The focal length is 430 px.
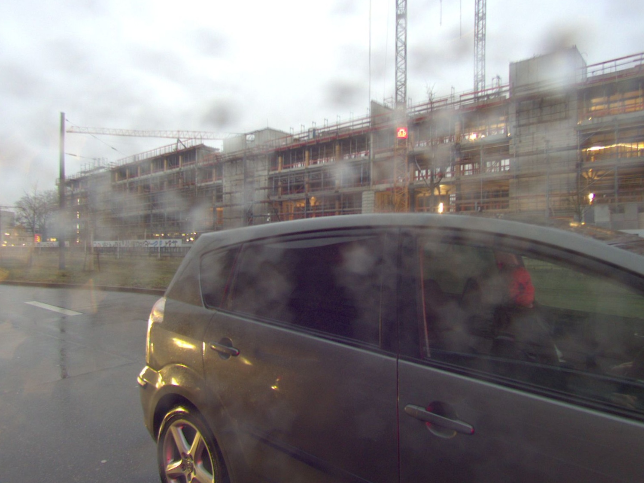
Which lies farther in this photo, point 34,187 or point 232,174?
point 232,174

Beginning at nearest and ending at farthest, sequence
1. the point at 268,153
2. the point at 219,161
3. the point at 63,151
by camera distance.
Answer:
the point at 63,151, the point at 268,153, the point at 219,161

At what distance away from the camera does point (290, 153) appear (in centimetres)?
6257

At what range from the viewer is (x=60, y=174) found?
26269 millimetres

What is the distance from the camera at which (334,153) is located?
211ft

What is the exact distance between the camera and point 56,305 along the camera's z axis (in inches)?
396

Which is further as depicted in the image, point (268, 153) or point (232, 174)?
point (232, 174)

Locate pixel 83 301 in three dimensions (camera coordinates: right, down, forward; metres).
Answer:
(-6.04, 1.47, 10.57)

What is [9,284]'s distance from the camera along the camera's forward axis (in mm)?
14853

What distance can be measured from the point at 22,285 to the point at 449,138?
47.9ft

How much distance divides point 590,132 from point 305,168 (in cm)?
3405

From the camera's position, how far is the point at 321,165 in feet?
192

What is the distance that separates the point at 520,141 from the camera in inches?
1685

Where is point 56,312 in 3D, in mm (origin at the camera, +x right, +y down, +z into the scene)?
(-5803, 1503, 9056)

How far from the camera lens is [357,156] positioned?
55.2m

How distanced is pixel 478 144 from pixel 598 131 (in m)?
10.8

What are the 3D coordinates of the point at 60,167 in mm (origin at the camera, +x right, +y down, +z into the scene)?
(-16573, -4549, 26245)

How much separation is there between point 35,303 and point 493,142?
143 ft

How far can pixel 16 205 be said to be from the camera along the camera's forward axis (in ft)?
93.5

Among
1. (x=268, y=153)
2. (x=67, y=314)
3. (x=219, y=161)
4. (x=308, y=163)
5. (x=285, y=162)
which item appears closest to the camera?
(x=67, y=314)

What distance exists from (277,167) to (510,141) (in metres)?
35.0

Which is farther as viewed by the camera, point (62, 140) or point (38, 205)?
point (38, 205)

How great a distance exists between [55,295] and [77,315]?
4.10 meters
